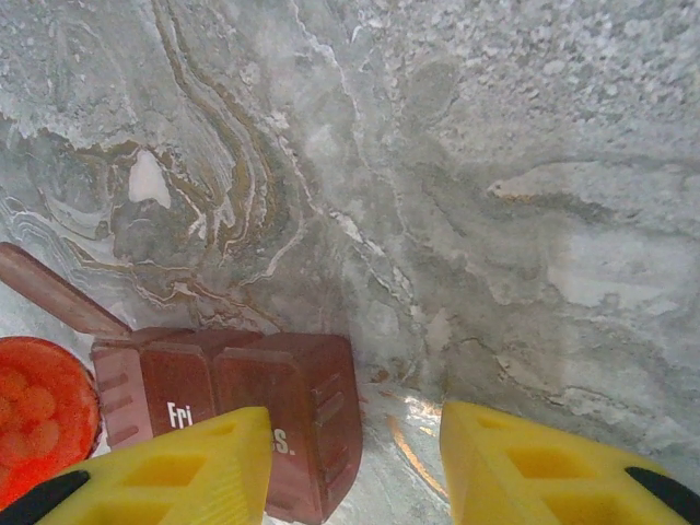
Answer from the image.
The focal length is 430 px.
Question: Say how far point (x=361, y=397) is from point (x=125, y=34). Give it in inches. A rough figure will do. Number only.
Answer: 5

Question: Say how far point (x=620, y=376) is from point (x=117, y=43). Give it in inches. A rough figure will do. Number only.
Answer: 7

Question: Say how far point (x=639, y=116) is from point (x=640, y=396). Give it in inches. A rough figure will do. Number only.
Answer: 2

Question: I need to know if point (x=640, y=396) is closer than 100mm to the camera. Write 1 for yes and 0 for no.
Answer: 1

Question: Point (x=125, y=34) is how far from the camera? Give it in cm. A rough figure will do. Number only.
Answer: 13

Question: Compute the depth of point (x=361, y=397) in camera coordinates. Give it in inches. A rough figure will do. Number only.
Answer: 4

